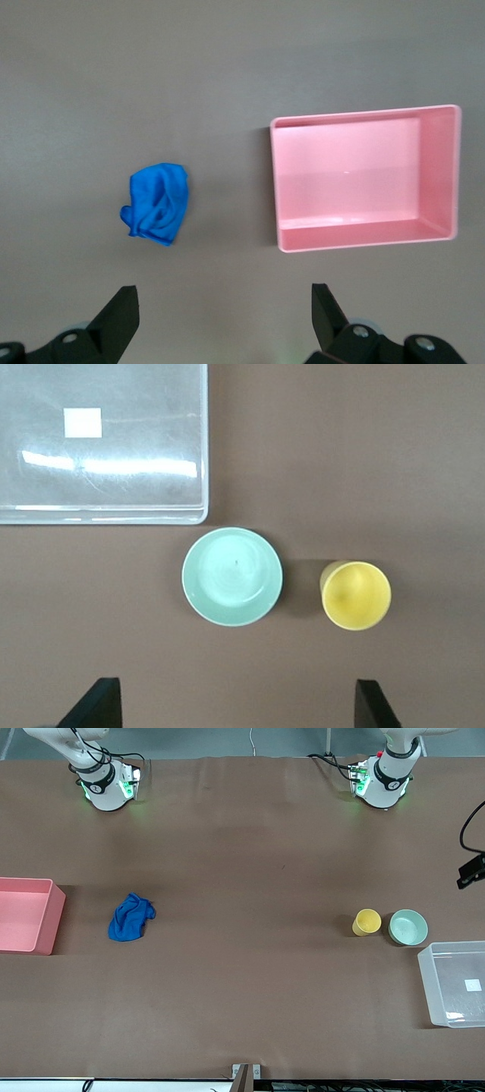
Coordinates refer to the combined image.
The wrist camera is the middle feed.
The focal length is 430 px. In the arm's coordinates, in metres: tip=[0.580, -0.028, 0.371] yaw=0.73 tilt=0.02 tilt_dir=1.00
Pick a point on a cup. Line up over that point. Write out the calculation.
Cup: pixel (355, 594)
Where the gripper would land: (250, 570)
Error right in the image ≈ 0.131 m
Error up in the image ≈ -0.032 m
Image right, in the arm's axes = (cos(yaw), sin(yaw)) = (cos(0.73), sin(0.73)) = (0.745, 0.667)
Image up, in the arm's axes = (-sin(yaw), cos(yaw)) = (-0.667, 0.745)
Move = error right * image right + error up * image up = 0.131 * (0.745, 0.667) + (-0.032) * (-0.667, 0.745) = (0.119, 0.064) m
Goal = tip + move = (0.580, -0.028) + (0.119, 0.064) = (0.699, 0.036) m
Length of the move = sqrt(0.119^2 + 0.064^2) = 0.135 m
Already lined up (within 0.02 m)? 0.135 >= 0.02, so no
